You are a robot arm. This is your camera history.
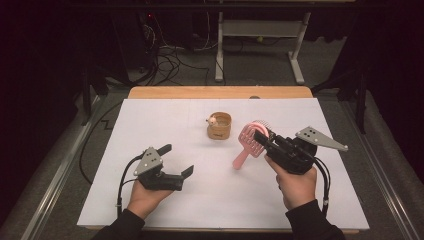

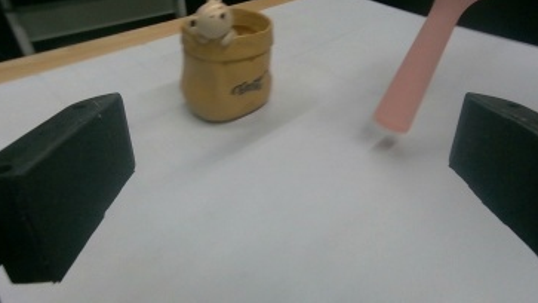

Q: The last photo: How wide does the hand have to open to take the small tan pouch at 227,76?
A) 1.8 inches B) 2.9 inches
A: B)
